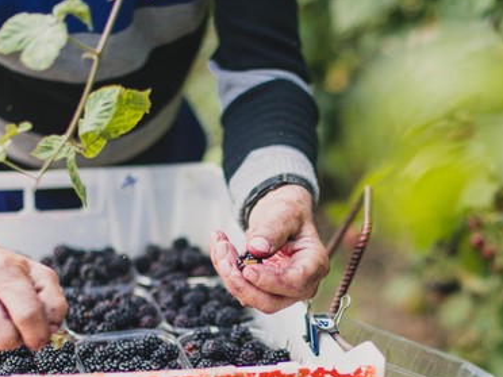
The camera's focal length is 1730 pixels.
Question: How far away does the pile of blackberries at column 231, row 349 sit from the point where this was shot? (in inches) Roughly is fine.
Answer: 69

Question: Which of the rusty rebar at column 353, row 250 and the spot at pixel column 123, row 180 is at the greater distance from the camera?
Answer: spot at pixel column 123, row 180

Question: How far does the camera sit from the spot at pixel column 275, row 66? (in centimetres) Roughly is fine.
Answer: 196

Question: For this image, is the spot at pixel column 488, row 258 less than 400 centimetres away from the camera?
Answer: yes

